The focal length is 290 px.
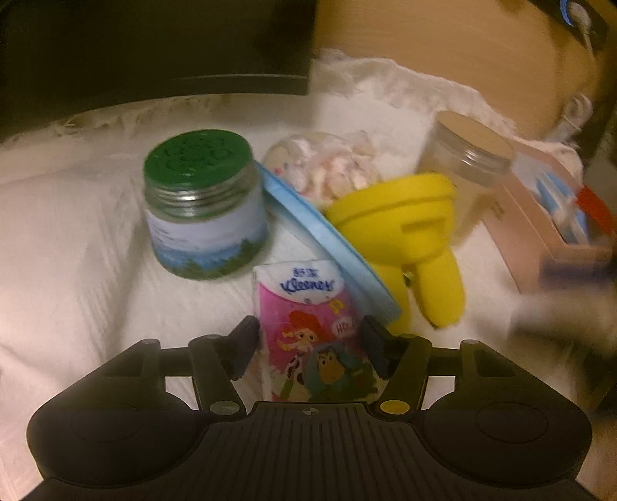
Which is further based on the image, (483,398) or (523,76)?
(523,76)

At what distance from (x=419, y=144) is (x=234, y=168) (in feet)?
0.853

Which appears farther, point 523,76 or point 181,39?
point 523,76

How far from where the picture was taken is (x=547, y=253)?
18.0 centimetres

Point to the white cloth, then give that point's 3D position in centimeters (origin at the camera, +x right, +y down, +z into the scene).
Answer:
(77,251), at (-15.8, -0.3, 15.0)

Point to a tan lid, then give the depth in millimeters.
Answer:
(467,166), 176 millimeters

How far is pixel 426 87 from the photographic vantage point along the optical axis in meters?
0.284

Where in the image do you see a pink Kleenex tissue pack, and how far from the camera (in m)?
(309,328), 0.129 m

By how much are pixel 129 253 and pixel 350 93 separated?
0.273m

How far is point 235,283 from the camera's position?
192mm

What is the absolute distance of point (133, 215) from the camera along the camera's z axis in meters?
0.183

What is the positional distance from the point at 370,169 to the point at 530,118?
437mm

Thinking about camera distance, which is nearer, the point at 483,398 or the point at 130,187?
the point at 483,398

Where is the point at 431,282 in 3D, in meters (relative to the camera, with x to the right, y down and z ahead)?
(0.078, 0.018, 0.173)

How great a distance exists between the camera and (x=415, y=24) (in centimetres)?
27.0

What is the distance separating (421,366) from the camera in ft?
0.258

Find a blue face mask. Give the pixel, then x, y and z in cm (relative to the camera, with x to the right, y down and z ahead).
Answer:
[328, 239], at (1.0, -0.8, 15.4)

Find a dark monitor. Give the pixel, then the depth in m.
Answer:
(154, 42), 0.168 m

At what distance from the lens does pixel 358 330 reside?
133 millimetres

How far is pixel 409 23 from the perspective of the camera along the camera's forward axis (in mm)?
270

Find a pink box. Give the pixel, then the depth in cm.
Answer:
[544,219], 18.4 cm

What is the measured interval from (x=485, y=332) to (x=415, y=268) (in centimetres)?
8.4

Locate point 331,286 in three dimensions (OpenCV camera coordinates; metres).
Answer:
(0.011, 0.016, 0.147)
